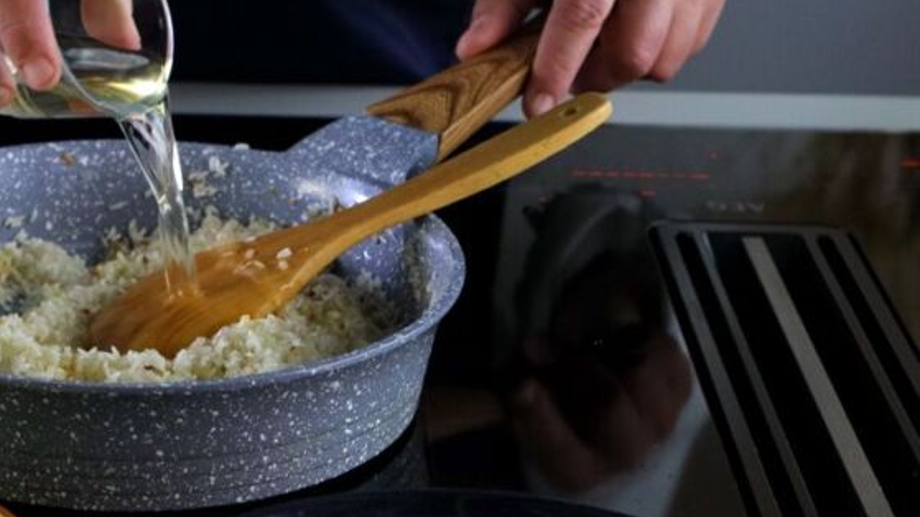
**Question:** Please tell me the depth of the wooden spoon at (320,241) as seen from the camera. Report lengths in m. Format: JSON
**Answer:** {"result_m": 1.292}

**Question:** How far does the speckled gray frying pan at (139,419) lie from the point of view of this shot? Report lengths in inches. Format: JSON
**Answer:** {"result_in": 45.0}

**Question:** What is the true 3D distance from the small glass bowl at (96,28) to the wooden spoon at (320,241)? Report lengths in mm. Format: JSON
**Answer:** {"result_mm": 134}

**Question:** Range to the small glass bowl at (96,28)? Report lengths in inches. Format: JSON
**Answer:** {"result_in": 50.8}

